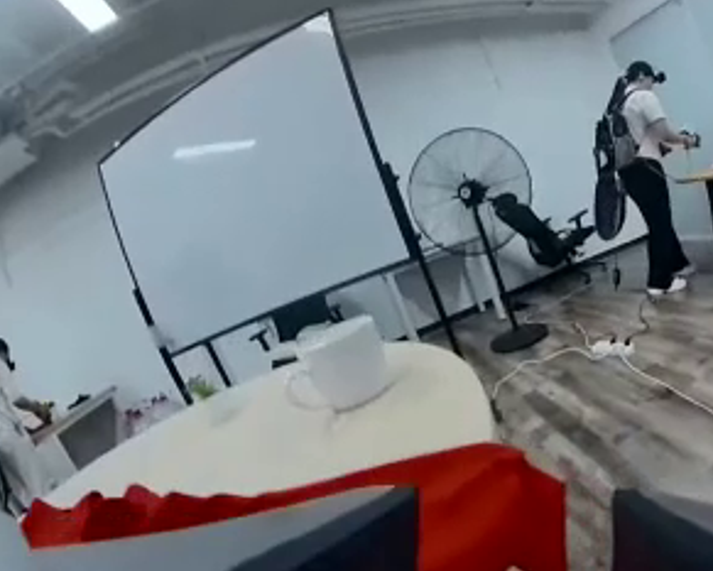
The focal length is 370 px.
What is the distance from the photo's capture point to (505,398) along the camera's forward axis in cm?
166.8

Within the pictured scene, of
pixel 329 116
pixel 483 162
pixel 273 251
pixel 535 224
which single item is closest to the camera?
pixel 329 116

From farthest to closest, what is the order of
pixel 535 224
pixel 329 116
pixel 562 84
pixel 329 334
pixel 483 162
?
pixel 562 84 > pixel 535 224 > pixel 483 162 > pixel 329 116 > pixel 329 334

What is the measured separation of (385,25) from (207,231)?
2.55 meters

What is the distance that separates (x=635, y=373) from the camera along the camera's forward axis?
1.27 m

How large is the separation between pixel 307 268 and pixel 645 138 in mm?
2067

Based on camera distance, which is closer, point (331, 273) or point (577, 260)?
point (331, 273)

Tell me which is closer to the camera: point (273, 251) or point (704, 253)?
point (273, 251)

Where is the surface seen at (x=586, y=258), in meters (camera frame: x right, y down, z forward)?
(2.336, -0.322, 3.311)

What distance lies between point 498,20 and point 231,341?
12.930ft

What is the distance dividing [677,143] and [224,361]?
12.480 feet

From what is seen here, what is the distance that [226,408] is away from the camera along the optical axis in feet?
2.16

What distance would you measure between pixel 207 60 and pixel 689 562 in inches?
137.33

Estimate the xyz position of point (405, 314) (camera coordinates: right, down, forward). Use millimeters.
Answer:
(362, 222, 2839)

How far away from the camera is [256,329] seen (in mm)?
3310

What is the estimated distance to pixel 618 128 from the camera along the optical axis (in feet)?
5.96

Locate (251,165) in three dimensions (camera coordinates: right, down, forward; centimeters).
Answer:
(-37.8, -40.8, 134.4)

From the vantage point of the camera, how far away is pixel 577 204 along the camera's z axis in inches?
127.38

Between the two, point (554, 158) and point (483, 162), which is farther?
point (554, 158)

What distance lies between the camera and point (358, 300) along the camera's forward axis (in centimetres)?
337.1

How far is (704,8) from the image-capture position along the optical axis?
5.607ft

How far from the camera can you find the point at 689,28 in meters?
1.93

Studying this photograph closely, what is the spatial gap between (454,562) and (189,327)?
1.63 meters
